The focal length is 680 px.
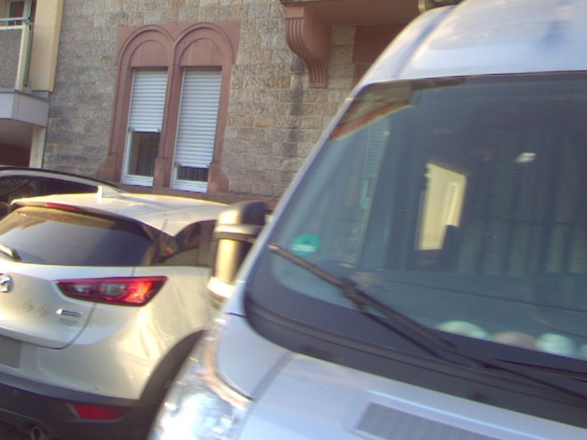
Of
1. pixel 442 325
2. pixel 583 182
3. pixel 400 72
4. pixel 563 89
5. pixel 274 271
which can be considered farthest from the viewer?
pixel 442 325

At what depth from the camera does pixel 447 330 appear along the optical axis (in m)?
3.65

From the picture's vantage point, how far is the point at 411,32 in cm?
250

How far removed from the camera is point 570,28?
2122 mm

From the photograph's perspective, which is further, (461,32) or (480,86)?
(461,32)

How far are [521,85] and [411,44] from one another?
1.54 ft

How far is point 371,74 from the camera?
2.21m

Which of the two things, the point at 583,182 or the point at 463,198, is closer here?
the point at 583,182

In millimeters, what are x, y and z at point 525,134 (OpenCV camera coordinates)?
(889, -319, 2754)

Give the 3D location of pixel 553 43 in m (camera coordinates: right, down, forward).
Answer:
(0.74, -0.49, 2.06)

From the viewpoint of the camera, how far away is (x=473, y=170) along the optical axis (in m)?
4.03

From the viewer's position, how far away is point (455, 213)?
3890 millimetres

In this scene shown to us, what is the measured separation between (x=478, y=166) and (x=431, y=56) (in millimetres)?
1918

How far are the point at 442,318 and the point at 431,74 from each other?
1676 millimetres

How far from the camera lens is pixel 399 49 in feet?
7.70

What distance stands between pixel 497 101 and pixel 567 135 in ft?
1.25

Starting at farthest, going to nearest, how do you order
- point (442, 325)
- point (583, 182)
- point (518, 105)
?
point (442, 325), point (583, 182), point (518, 105)

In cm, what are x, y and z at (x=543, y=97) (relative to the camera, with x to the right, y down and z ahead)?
(69, -33, 199)

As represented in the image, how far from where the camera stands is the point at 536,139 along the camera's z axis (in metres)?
2.79

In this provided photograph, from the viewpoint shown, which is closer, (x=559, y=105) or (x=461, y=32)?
(x=559, y=105)

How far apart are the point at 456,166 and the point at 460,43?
1.68 meters

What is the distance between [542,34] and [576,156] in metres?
0.75

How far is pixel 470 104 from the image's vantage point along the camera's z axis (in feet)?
6.96
